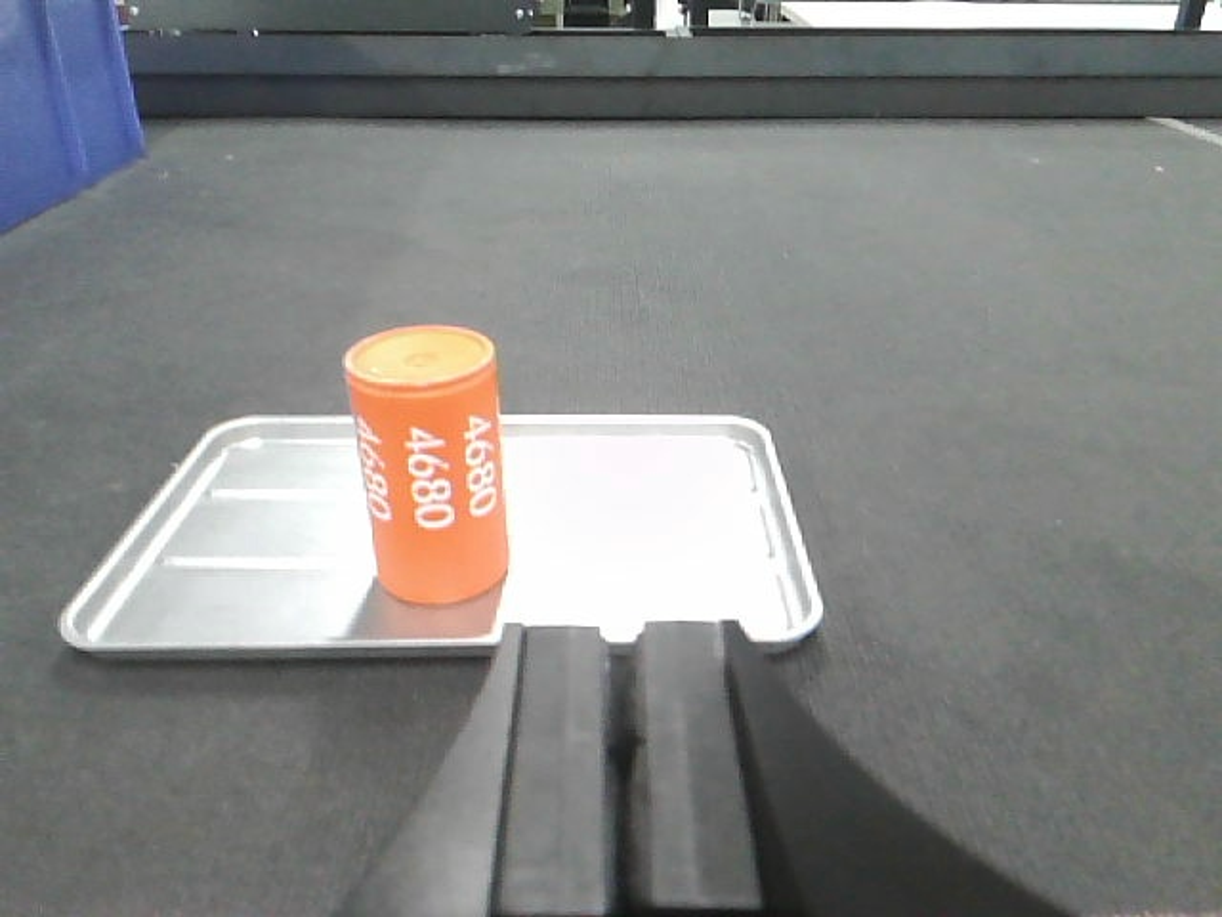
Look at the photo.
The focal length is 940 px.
Depth estimate for the blue bin located at (69, 125), please. Report lengths in centimetres. Number only.
72.3

I'm curious how wide the orange capacitor located at (422, 381) is. Report lengths in centimetres. Number only.
4.3

I'd like the real length of the orange capacitor located at (422, 381), please. Report lengths in centimetres. Number only.
9.0

Range to the orange capacitor located at (422, 381)? Report lengths in centimetres. Number only.
27.8

What depth would a depth sensor at the camera report for the tray located at (642, 516)? Report lengths in centimetres. Number only.
35.8

